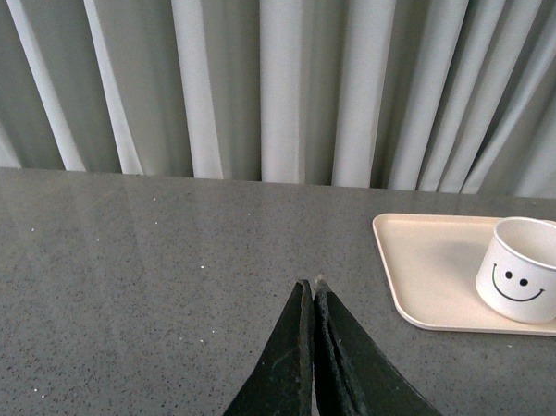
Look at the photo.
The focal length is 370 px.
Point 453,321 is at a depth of 40.5 centimetres.
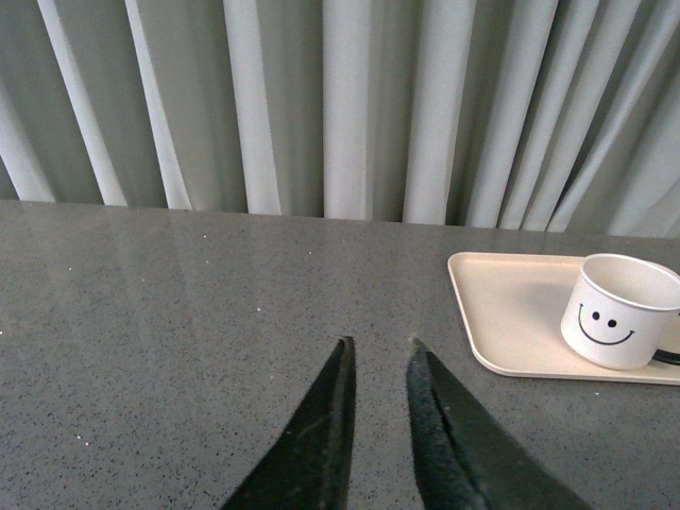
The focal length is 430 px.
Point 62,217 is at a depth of 70.2 centimetres.
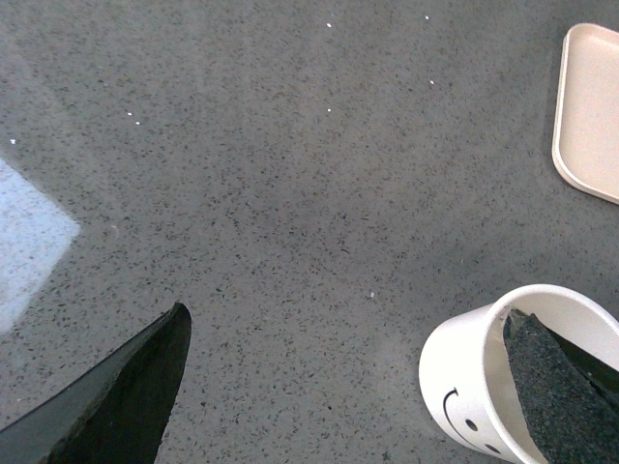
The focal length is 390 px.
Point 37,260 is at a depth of 25.5 centimetres.
